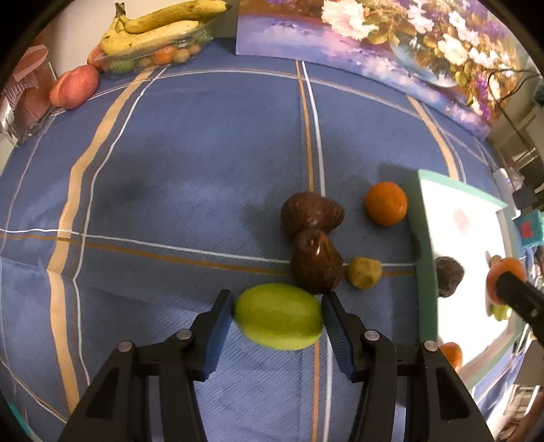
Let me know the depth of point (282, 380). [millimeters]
118
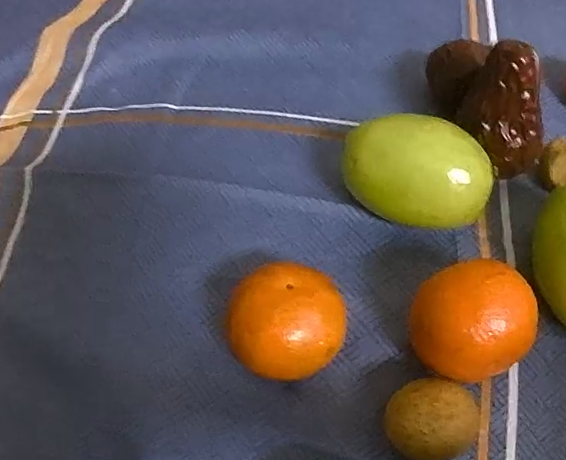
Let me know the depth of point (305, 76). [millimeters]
210
